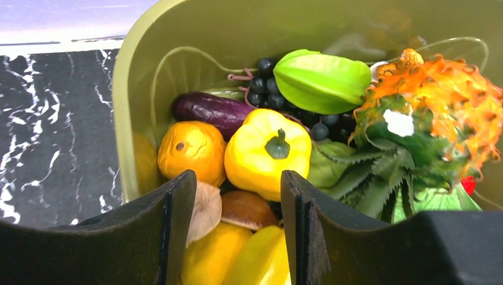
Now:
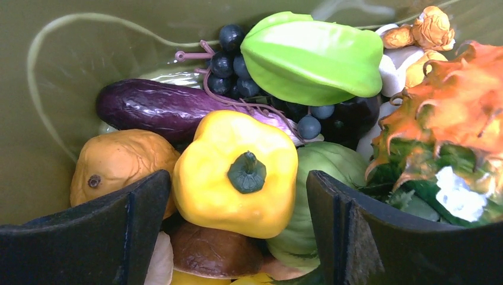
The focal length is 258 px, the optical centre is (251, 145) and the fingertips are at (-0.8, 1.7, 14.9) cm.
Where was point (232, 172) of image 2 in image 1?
[268, 146]
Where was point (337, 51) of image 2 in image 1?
[337, 73]
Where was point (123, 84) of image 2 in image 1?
[191, 94]
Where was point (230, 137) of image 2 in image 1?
[267, 125]
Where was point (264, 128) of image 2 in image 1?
[290, 122]
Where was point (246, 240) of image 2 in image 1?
[268, 205]
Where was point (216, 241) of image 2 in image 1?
[248, 203]
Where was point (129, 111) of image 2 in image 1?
[195, 111]
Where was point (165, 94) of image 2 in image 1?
[219, 102]
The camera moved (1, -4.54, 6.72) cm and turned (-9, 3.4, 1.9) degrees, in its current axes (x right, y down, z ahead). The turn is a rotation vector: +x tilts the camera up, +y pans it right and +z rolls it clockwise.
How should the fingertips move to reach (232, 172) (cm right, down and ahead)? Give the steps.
Match in image 1: (268, 146)
Lens distortion: small
Corrected for the turn = (268, 146) rotated by (9, -3.4, -1.9) degrees = (252, 105)
Parallax in y = 105 − 172 = -67 px
Pixels from centre = 105 − 145 = -40 px
Depth = (focal length × move down − pixels from centre × move ahead) ÷ parallax = (258 × (-4.54) − (-40) × 6.72) ÷ (-67) = (-1171.32 − (-268.8)) ÷ (-67) = -902.52 ÷ (-67) = 13.5 cm
Right of the camera = (x − centre x) × depth ÷ focal length = (232 − 251) × 13.5 ÷ 258 = -1.0 cm
Down from the camera = (y − centre y) × depth ÷ focal length = (172 − 145) × 13.5 ÷ 258 = 1.4 cm
From the fingertips = (right, down, depth) − fingertips = (-1.0, 1.4, 13.5) − (-0.8, 1.7, 14.9) = (-0.2, -0.3, -1.4) cm
Would the fingertips close on that exact spot? maybe
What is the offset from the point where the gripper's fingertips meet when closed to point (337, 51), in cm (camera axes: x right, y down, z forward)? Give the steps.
Match in image 1: (337, 73)
Lens distortion: small
Corrected for the turn = (337, 73) rotated by (9, -3.4, -1.9) degrees = (322, 26)
Parallax in y = 26 − 51 = -25 px
Pixels from centre = 26 − 145 = -119 px
Depth = (focal length × move down − pixels from centre × move ahead) ÷ parallax = (258 × (-4.54) − (-119) × 6.72) ÷ (-25) = (-1171.32 − (-799.68)) ÷ (-25) = -371.64 ÷ (-25) = 14.9 cm
Right of the camera = (x − centre x) × depth ÷ focal length = (337 − 251) × 14.9 ÷ 258 = 5.0 cm
Down from the camera = (y − centre y) × depth ÷ focal length = (51 − 145) × 14.9 ÷ 258 = -5.4 cm
From the fingertips = (right, down, depth) − fingertips = (5.0, -5.4, 14.9) − (-0.8, 1.7, 14.9) = (5.8, -7.1, 0.0) cm
Would the fingertips close on that exact spot? no
